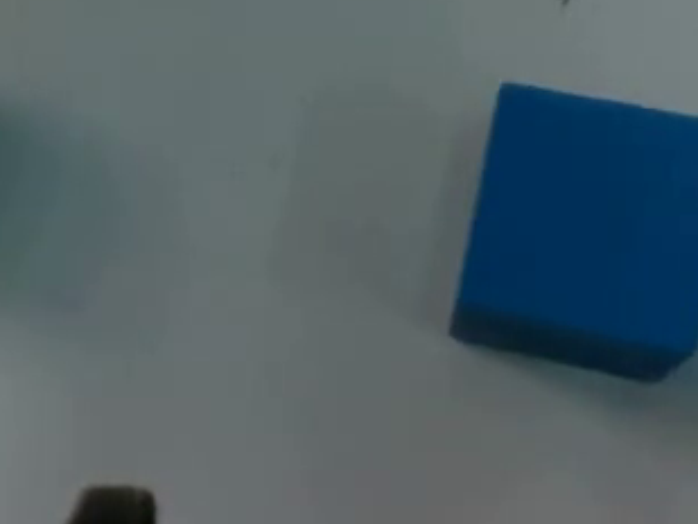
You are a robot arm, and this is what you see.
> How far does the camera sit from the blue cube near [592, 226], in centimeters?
The depth is 29.4 centimeters.
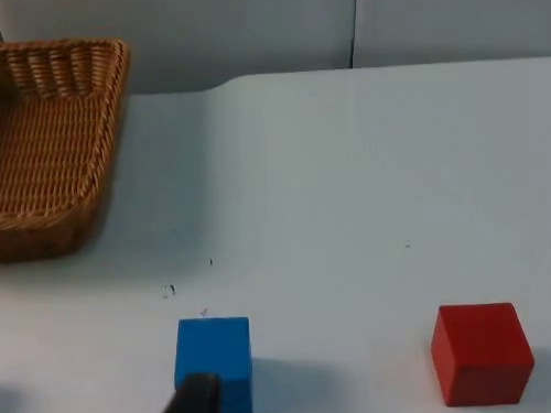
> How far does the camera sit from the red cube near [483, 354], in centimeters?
The depth is 42.9 centimeters.
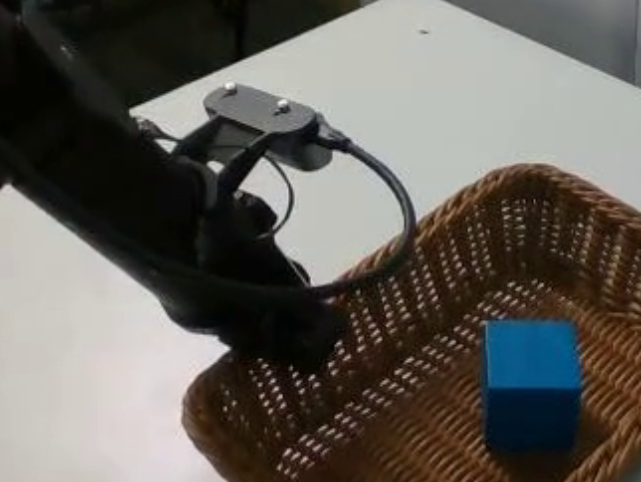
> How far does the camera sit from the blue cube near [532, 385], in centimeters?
The depth is 62.7 centimeters.
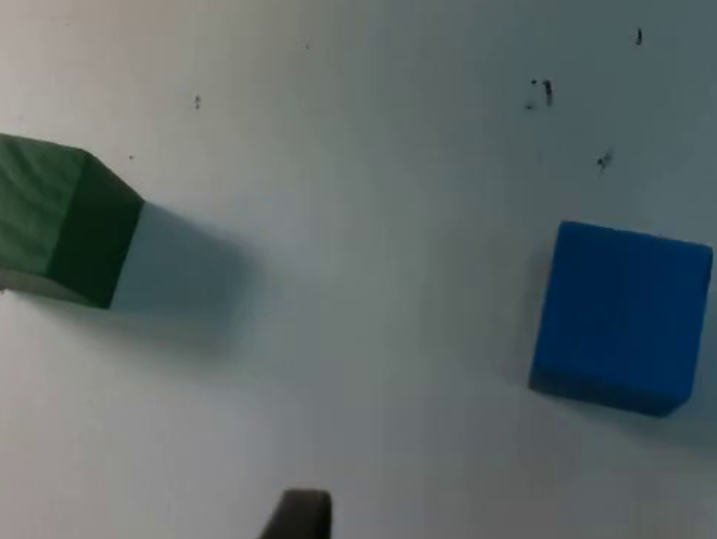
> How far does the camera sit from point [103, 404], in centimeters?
The depth is 36.0 centimeters.
